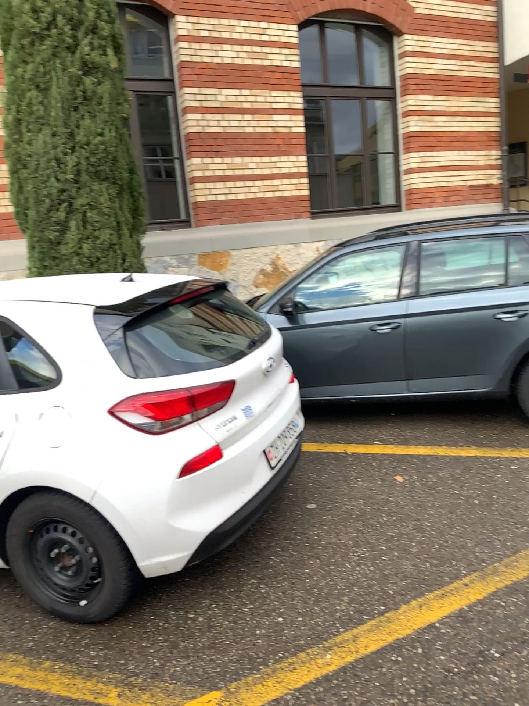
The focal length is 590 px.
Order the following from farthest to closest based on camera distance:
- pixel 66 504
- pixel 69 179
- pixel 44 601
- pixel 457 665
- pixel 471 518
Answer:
pixel 69 179 > pixel 471 518 > pixel 44 601 > pixel 66 504 > pixel 457 665

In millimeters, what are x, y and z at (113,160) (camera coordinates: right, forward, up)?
(-1215, 4742, 1497)

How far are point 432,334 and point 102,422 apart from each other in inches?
101

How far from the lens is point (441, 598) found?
2465mm

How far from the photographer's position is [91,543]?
2506mm

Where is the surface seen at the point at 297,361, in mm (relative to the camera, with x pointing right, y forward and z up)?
(259, 4434, -121)

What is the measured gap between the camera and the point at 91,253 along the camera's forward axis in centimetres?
479

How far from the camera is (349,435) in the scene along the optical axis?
4.43m

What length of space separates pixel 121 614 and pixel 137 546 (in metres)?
0.42

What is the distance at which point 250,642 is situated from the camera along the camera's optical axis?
232 cm

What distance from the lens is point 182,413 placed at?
7.93ft

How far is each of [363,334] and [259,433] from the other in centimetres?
176

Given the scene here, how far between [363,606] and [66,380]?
1575 millimetres

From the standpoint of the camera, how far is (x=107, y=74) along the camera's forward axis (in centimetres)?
459

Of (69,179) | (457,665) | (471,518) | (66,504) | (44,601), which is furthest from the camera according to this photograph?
(69,179)

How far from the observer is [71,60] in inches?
177

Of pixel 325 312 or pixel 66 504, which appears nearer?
pixel 66 504

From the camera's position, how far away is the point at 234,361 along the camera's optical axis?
8.65 feet

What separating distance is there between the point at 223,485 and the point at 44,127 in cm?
344

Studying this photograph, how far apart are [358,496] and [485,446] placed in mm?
1093

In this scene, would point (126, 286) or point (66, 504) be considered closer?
point (66, 504)

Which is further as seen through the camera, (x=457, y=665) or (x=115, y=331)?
(x=115, y=331)

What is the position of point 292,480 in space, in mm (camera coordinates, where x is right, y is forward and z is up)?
(184, 3760, -862)
